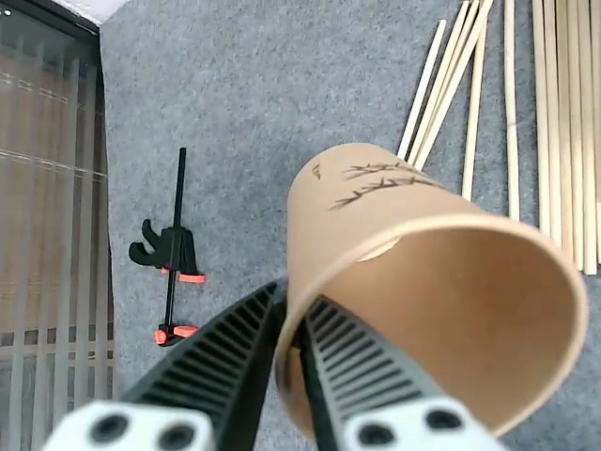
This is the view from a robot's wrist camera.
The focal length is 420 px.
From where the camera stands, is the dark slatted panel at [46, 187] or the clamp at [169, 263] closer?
The clamp is in front.

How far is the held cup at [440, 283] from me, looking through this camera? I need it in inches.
6.6 in from the camera.

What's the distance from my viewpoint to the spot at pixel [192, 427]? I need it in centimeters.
Approximately 7.4 cm.

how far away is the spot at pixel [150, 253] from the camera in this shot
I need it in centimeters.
43.2 cm or so.

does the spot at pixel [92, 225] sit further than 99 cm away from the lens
No.

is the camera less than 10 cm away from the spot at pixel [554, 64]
No.

